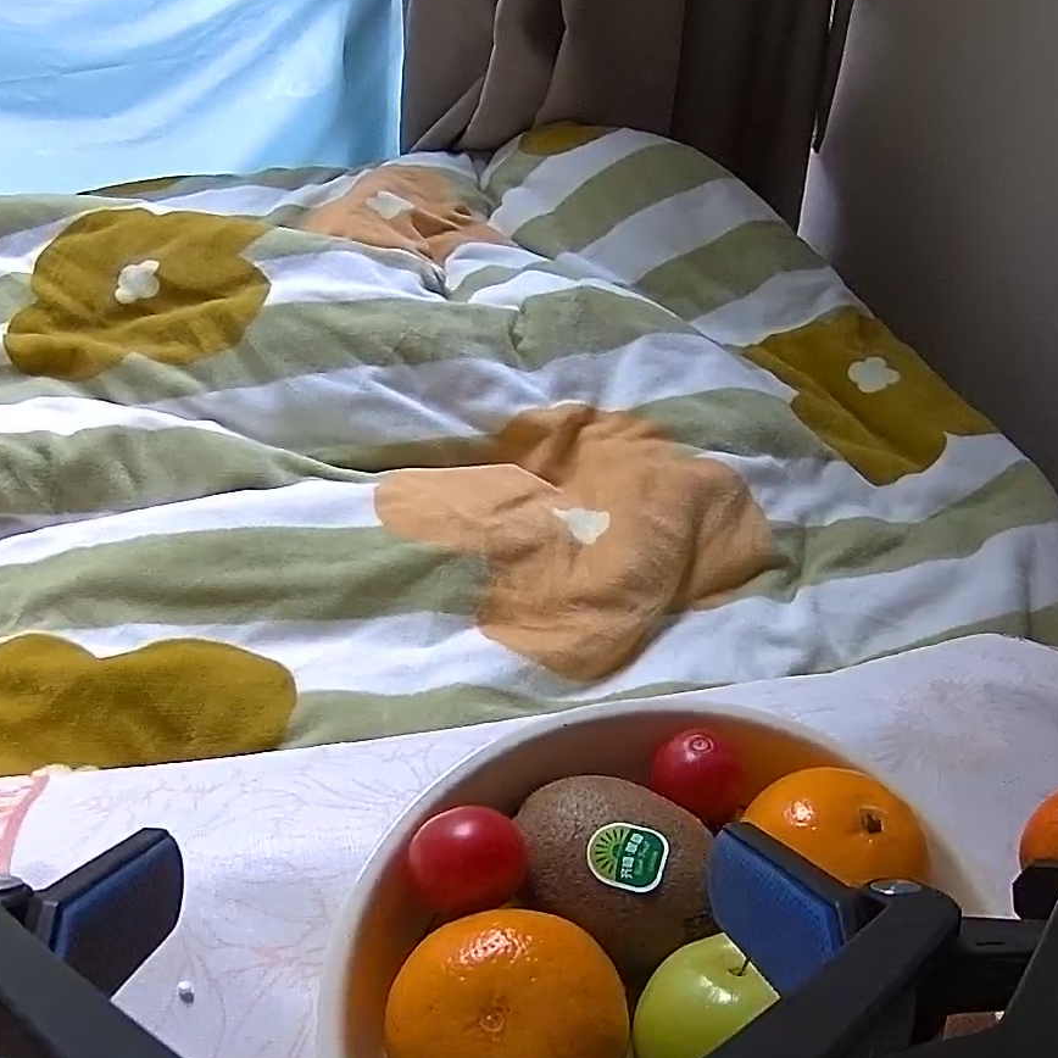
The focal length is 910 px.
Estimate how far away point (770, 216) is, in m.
0.903
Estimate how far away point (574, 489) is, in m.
0.671
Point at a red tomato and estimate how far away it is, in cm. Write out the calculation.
Position in the image: (462, 856)
Endpoints: (410, 874), (524, 844)
Size in pixels = sqrt((524 - 410)^2 + (874 - 844)^2) = 118 px
True size ≈ 3.1 cm
Distance from the camera = focal length * true size / size in pixels = 910 * 3.1 / 118 = 23.9 cm
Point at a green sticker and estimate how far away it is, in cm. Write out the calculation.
Position in the image: (625, 856)
Endpoints: (588, 847), (665, 866)
Size in pixels = sqrt((665 - 588)^2 + (866 - 847)^2) = 79 px
True size ≈ 2.1 cm
Distance from the camera = focal length * true size / size in pixels = 910 * 2.1 / 79 = 24.2 cm
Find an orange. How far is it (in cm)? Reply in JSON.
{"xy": [510, 1000], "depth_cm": 19.4}
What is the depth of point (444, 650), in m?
0.557
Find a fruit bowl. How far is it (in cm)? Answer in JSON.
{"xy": [605, 741], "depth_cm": 26.9}
